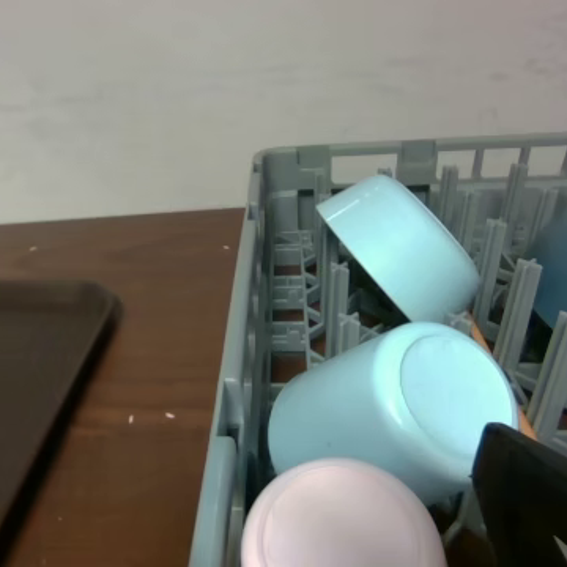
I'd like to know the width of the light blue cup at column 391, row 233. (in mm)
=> About 50mm.
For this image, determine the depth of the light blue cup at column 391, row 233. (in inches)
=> About 11.4in.
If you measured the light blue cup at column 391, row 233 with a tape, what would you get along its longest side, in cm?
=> About 9.7cm.
